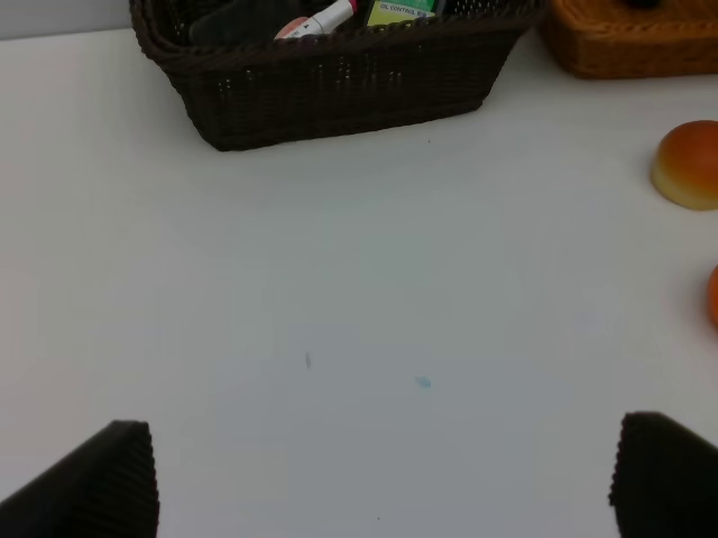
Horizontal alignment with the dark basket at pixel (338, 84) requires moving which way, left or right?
left

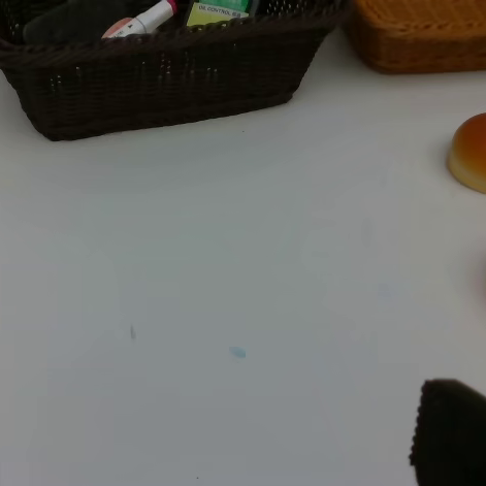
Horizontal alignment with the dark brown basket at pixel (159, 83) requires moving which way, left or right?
left

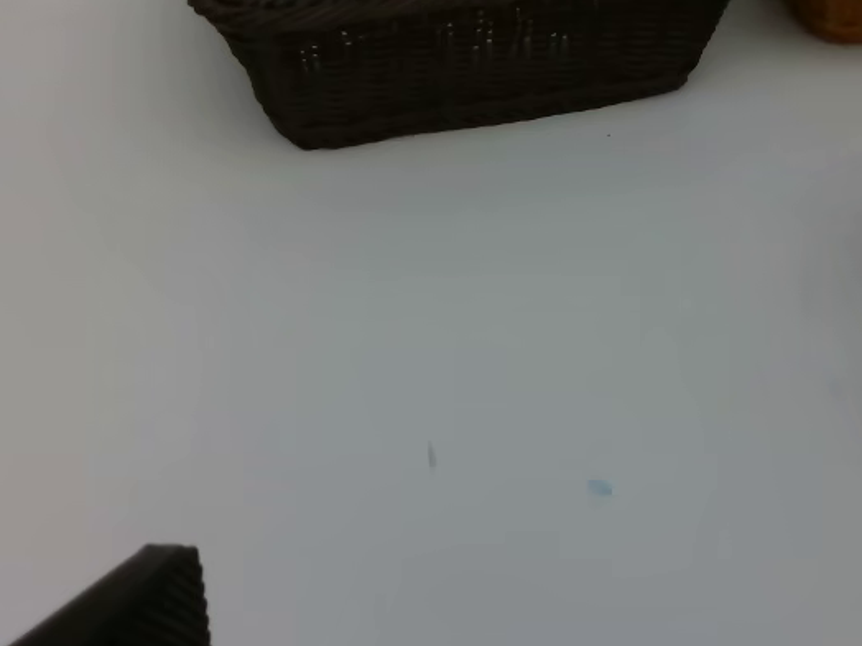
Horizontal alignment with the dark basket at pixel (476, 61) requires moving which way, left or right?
left

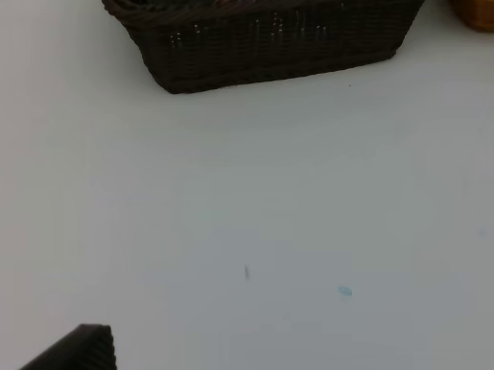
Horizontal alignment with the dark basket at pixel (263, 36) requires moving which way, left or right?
left

